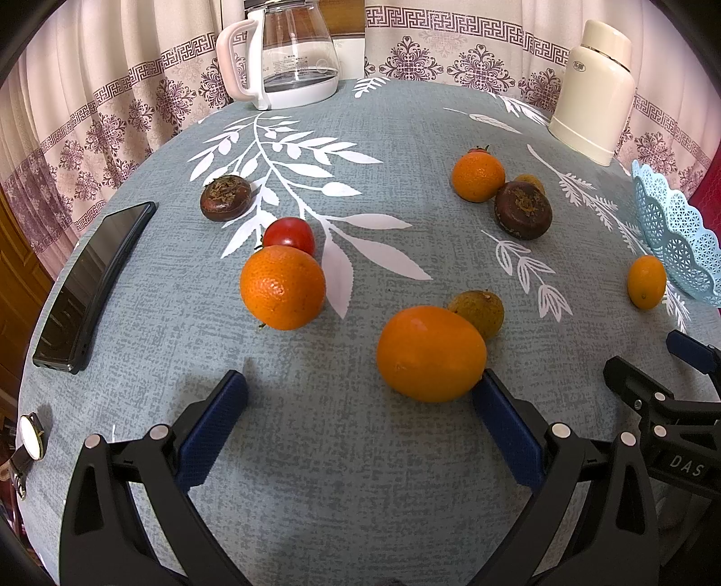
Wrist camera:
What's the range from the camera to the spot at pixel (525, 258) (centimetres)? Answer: It's roughly 15.2 centimetres from the lens.
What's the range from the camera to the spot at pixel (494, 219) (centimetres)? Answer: It's roughly 17.5 centimetres from the lens.
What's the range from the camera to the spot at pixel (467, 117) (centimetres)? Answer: It's roughly 29.0 centimetres from the lens.
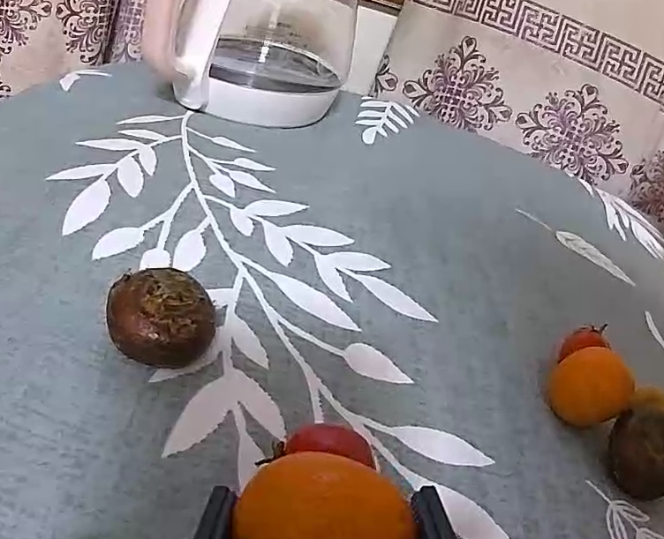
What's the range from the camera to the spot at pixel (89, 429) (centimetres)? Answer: It's roughly 15.0 centimetres from the lens.
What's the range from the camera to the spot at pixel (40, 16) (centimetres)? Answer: It's roughly 53.4 centimetres from the lens.
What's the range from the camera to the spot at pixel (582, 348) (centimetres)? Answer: It's roughly 24.7 centimetres from the lens.
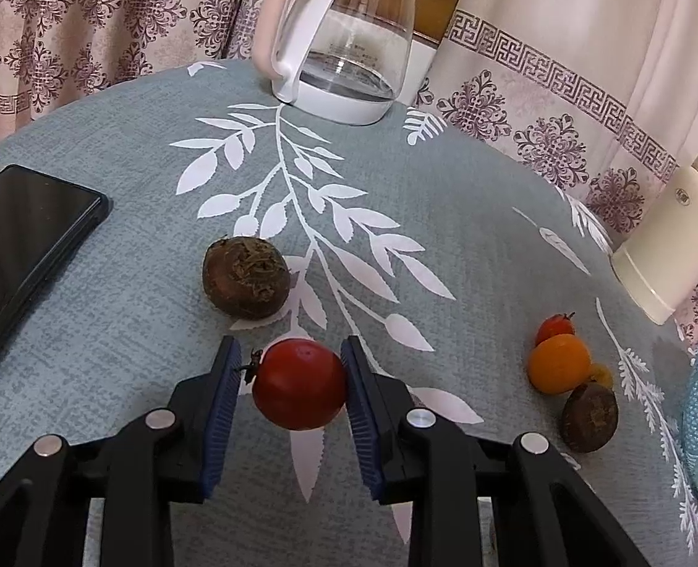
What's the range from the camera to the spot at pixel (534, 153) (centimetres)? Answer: It's roughly 55.4 centimetres from the lens.
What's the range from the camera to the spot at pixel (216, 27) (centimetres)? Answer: It's roughly 46.1 centimetres from the lens.
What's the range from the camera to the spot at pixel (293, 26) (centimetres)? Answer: It's roughly 31.1 centimetres from the lens.
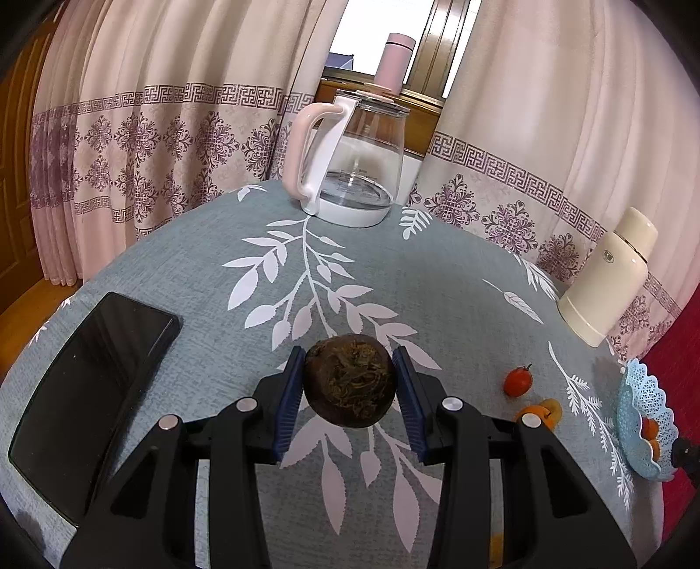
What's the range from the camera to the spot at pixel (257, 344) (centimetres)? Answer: It's roughly 17.9 centimetres from the lens.
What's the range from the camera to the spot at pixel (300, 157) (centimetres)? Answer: It's roughly 29.4 centimetres from the lens.
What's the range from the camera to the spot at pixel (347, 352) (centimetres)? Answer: It's roughly 10.8 centimetres from the lens.
